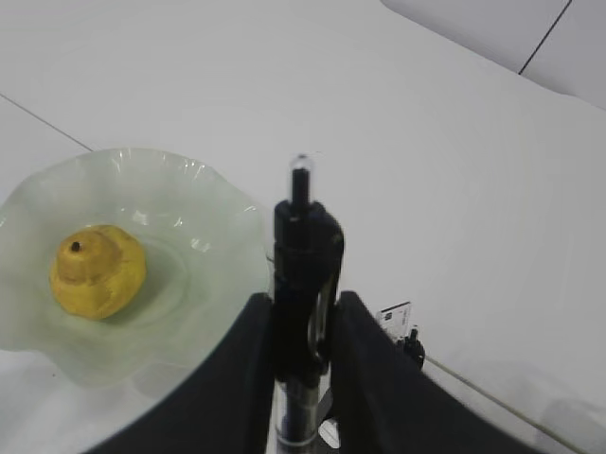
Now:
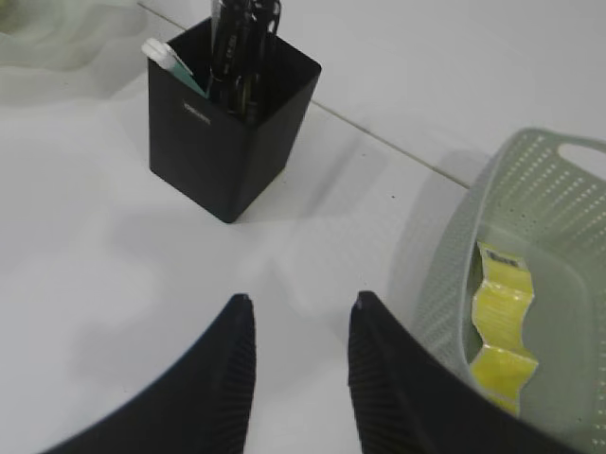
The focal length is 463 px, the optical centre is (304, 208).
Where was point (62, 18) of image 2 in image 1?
[188, 279]
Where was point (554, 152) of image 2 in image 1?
out of view
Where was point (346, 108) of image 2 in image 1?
[448, 354]
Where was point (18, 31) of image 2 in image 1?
[152, 302]
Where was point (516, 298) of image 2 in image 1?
out of view
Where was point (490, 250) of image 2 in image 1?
out of view
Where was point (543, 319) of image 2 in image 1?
out of view
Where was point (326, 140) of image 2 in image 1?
hidden
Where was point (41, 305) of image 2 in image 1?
out of view
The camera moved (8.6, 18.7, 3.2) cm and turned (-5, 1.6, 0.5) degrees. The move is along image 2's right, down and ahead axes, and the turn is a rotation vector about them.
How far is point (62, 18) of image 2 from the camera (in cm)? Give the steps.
Same point in image 1: (188, 279)
Lens distortion: small
Without the rotation = (188, 279) rotated by (5, -1.6, -0.5) degrees = (176, 240)
Disparity in y = 240 - 18 = 222 px
Pixels from centre = 240 - 208 = 32 px
Depth = (focal length * move down - pixels from centre * move ahead) / disparity = (463 * 18.7 - 32 * 3.2) / 222 = (8658.1 - 102.4) / 222 = 8555.7 / 222 = 38.5 cm
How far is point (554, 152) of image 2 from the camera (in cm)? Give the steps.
Same point in image 1: out of view, so can't triangulate
Depth ≈ 32.6 cm
